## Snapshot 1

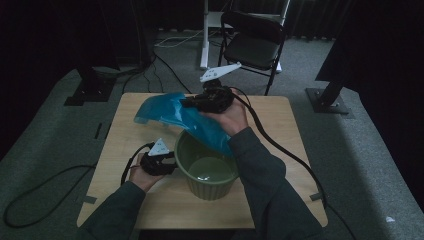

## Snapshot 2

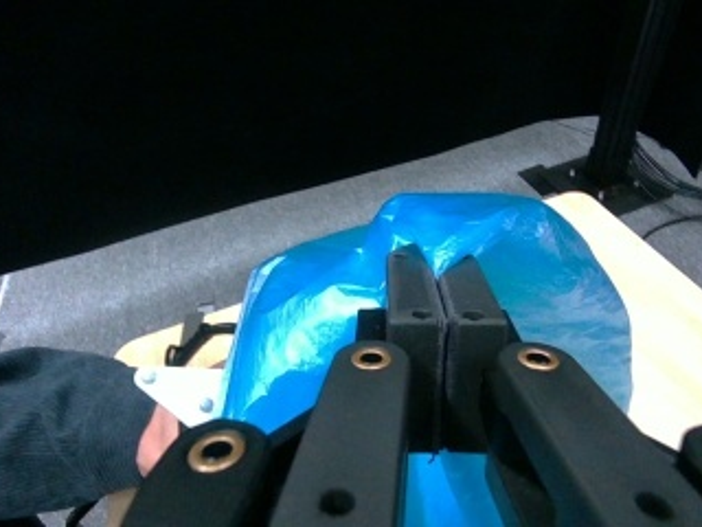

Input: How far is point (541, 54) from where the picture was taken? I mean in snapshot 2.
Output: around 1.38 metres
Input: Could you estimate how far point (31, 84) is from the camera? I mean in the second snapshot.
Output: around 1.07 metres
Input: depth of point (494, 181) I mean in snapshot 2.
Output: around 1.52 metres
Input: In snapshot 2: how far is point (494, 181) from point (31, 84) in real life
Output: around 1.25 metres
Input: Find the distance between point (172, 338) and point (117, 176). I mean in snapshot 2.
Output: around 0.92 metres
